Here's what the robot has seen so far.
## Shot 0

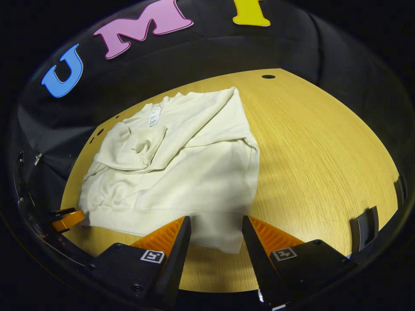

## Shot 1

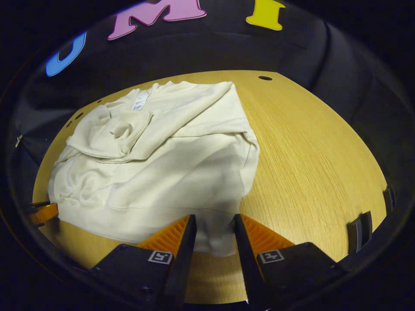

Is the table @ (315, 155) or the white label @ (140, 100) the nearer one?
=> the table
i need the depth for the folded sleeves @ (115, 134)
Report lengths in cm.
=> approximately 19.9 centimeters
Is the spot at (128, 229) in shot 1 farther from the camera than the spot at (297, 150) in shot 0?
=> no
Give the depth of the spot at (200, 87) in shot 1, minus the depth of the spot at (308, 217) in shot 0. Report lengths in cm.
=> 23.3 centimeters
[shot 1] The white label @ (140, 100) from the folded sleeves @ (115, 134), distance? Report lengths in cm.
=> approximately 22.8 centimeters
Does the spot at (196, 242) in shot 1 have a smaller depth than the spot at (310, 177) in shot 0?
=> yes
